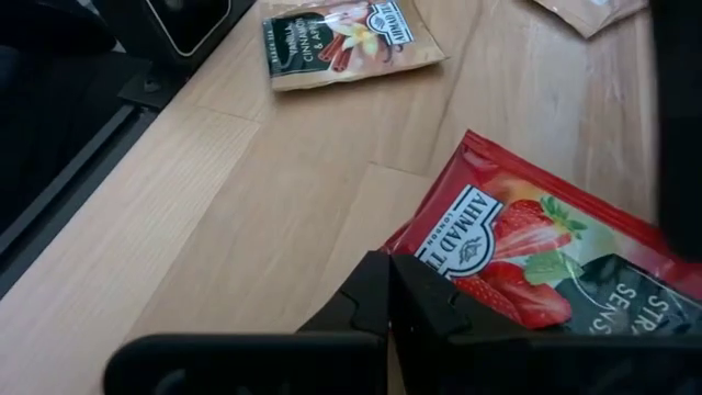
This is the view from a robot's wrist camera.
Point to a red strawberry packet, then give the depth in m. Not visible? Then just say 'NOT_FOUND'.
(x=516, y=247), 0.117 metres

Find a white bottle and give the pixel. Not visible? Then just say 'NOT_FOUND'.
NOT_FOUND

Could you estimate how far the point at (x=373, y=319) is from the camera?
The distance between the lens and the point at (x=373, y=319) is 0.063 metres.

